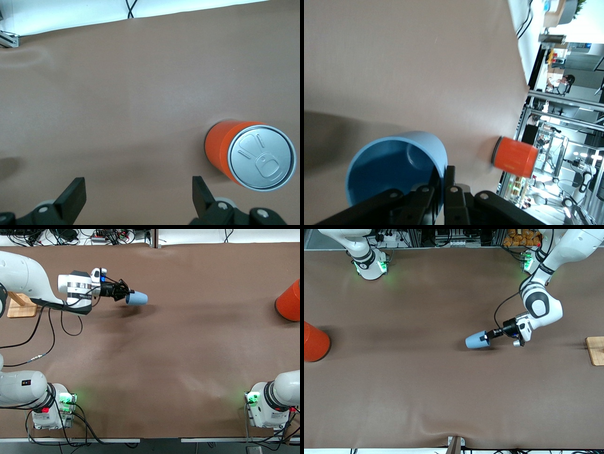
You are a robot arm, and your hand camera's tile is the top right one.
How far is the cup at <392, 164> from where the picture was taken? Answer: 7.7 in
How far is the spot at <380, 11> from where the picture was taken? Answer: 8.8 in
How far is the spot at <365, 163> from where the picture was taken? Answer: 6.1 in
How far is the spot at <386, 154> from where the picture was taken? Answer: 7.3 in
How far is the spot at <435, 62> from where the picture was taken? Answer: 13.6 in
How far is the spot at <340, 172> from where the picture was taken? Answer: 9.1 in
